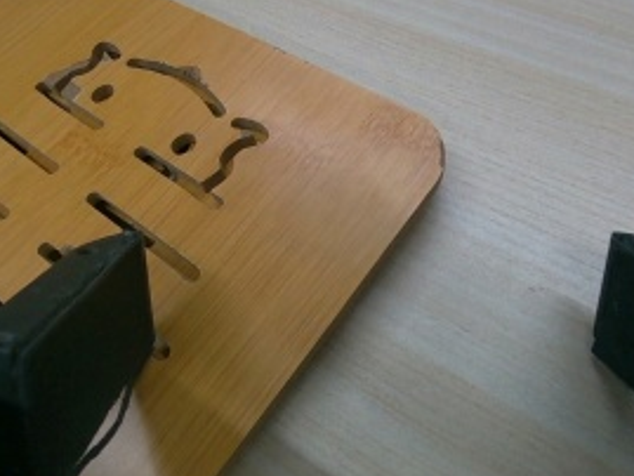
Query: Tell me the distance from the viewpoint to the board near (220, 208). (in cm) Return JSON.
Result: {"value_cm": 10.4}
